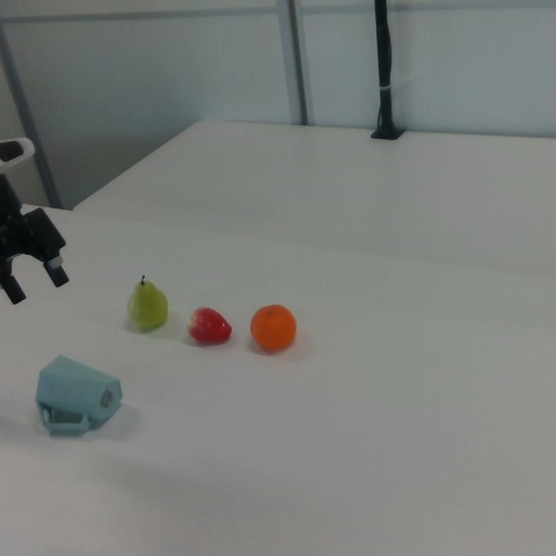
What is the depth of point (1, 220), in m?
0.932
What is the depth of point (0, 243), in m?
0.951
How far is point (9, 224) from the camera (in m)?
0.930
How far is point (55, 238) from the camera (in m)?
0.934
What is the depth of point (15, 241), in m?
0.930
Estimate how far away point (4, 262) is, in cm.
97.6
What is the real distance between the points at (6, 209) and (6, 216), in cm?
1.2
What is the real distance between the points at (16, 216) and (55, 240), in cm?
5.9
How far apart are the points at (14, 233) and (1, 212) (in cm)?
3.2
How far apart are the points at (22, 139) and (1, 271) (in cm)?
19.3
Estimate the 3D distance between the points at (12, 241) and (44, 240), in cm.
5.1
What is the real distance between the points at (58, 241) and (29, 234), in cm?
4.6
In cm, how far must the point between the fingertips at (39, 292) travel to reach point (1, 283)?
5.8
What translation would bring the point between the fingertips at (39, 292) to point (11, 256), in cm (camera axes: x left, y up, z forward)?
3.7, 5.0, -0.7
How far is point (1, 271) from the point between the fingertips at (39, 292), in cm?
6.6
